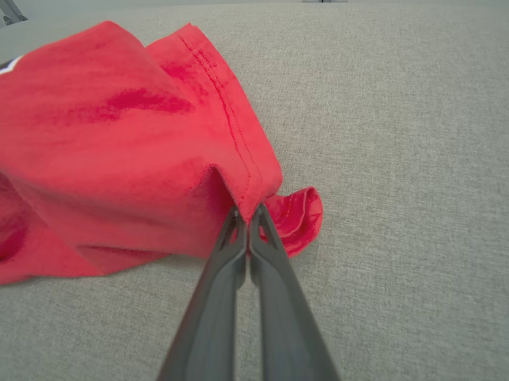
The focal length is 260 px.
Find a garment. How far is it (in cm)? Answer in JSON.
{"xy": [88, 155], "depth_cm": 12.4}
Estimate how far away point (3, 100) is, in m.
0.122
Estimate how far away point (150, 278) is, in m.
0.159
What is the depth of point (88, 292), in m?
0.162
